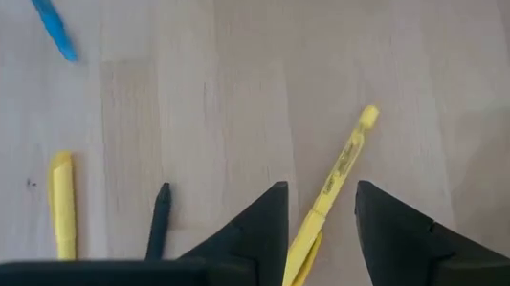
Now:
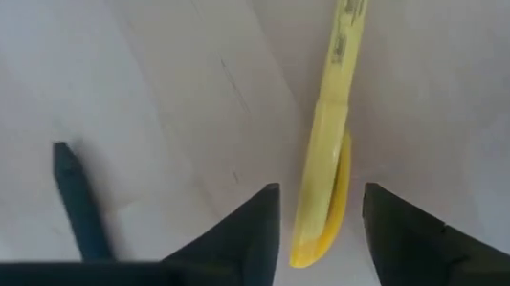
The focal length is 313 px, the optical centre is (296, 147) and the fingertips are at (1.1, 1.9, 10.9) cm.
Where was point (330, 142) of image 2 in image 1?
[309, 235]
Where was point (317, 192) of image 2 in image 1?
[292, 261]
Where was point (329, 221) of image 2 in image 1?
[295, 282]
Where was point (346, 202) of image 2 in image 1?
[308, 273]
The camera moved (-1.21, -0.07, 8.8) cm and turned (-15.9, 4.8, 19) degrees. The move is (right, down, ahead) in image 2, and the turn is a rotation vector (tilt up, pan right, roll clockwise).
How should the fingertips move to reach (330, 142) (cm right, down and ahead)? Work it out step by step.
Match in image 1: (309, 235)
Lens distortion: small
Corrected for the turn = (309, 235) rotated by (15.9, -4.8, -19) degrees = (296, 143)
Parallax in x = 296 − 330 = -34 px
Pixels from centre = 296 − 296 = 0 px
Depth = (focal length × move right − pixels from centre × move ahead) / parallax = (313 × (-1.21) − 0 × 8.8) / (-34) = (-378.73 − 0) / (-34) = -378.73 / (-34) = 11.1 cm
Right of the camera = (x − centre x) × depth / focal length = (330 − 296) × 11.1 / 313 = 1.2 cm
Down from the camera = (y − centre y) × depth / focal length = (142 − 147) × 11.1 / 313 = -0.2 cm
From the fingertips = (right, down, depth) − fingertips = (1.2, -0.2, 11.1) − (1.1, 1.9, 10.9) = (0.1, -2.1, 0.2) cm
Would the fingertips close on that exact spot? no
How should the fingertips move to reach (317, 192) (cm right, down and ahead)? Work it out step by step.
Match in image 1: (292, 261)
Lens distortion: small
Corrected for the turn = (292, 261) rotated by (15.9, -4.8, -19) degrees = (288, 171)
Parallax in x = 288 − 317 = -29 px
Pixels from centre = 288 − 296 = -8 px
Depth = (focal length × move right − pixels from centre × move ahead) / parallax = (313 × (-1.21) − (-8) × 8.8) / (-29) = (-378.73 − (-70.4)) / (-29) = -308.33 / (-29) = 10.6 cm
Right of the camera = (x − centre x) × depth / focal length = (317 − 296) × 10.6 / 313 = 0.7 cm
Down from the camera = (y − centre y) × depth / focal length = (192 − 147) × 10.6 / 313 = 1.5 cm
From the fingertips = (right, down, depth) − fingertips = (0.7, 1.5, 10.6) − (1.1, 1.9, 10.9) = (-0.4, -0.4, -0.3) cm
Would the fingertips close on that exact spot? yes
